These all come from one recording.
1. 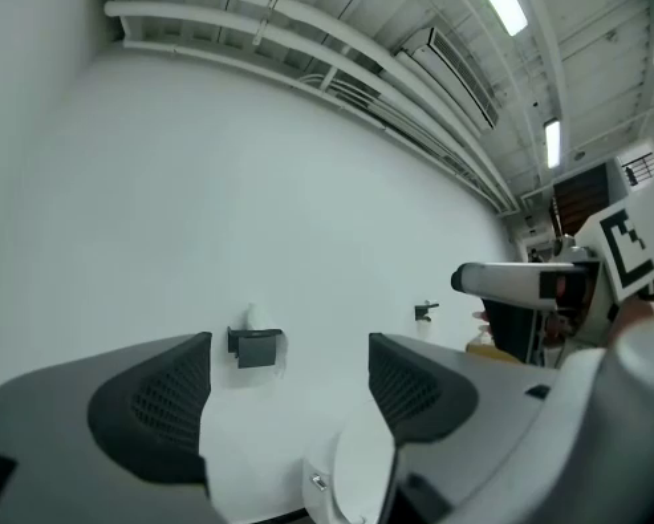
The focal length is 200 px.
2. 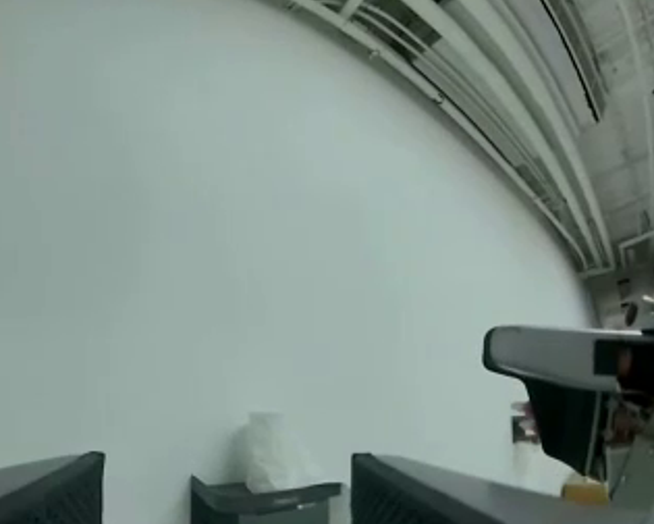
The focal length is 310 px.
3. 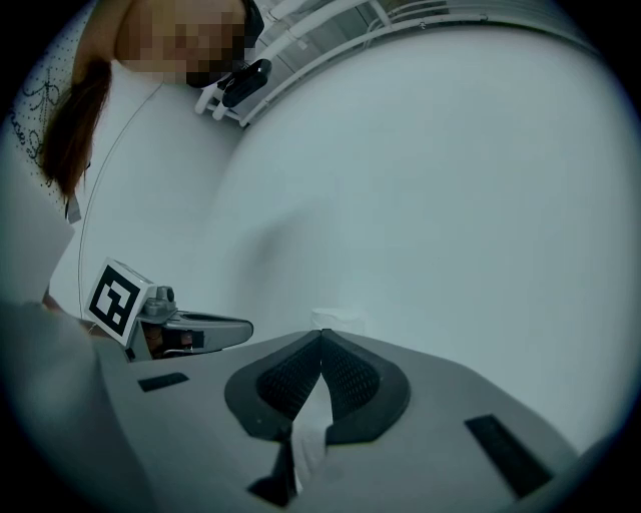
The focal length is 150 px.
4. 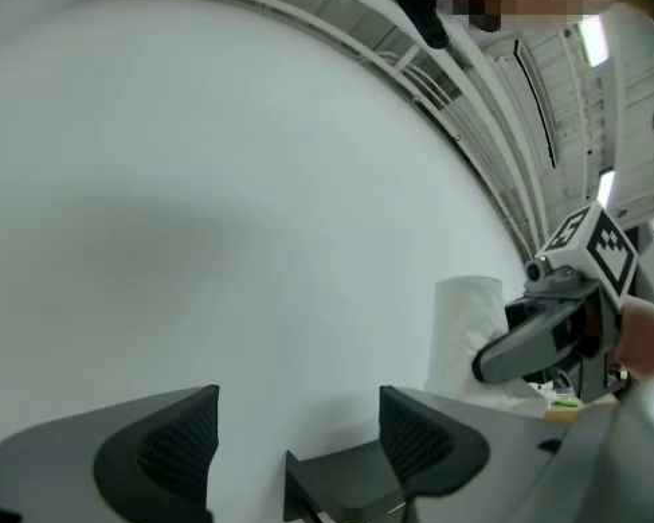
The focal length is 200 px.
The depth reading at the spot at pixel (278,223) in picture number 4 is 18.5 centimetres.
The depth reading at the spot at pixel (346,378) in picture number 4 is 17.4 centimetres.
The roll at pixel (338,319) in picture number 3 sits 18.5 centimetres from the camera.
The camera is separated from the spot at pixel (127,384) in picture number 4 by 7.9 centimetres.
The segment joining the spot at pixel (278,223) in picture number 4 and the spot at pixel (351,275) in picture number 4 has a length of 9.2 centimetres.
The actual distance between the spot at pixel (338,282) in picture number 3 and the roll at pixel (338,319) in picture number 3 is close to 5.0 centimetres.
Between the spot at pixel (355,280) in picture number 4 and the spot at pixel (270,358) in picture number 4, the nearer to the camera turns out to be the spot at pixel (270,358) in picture number 4.
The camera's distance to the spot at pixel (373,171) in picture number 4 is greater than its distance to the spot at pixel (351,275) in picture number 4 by 8.3 centimetres.
